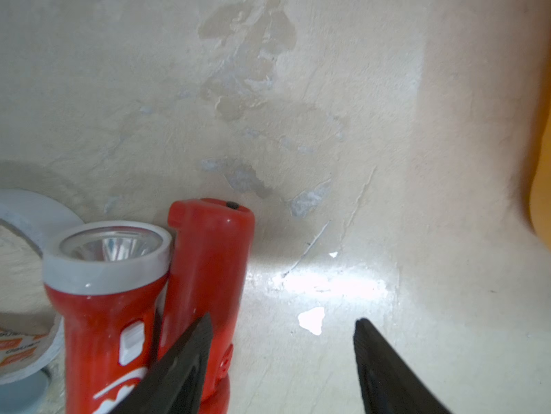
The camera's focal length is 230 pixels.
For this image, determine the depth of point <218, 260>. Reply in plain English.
Around 10.3 cm.
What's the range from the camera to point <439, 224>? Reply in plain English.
Maybe 13.3 cm.
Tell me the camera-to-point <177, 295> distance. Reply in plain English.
It's about 10.6 cm away.
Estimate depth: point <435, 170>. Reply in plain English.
I'd estimate 12.8 cm.
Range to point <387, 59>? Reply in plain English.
Estimated at 11.8 cm.
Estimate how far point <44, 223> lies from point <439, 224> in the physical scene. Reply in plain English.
Somewhere around 20.8 cm.
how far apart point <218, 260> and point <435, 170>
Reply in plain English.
Somewhere around 12.6 cm.
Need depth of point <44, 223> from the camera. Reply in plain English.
Estimated at 11.5 cm.
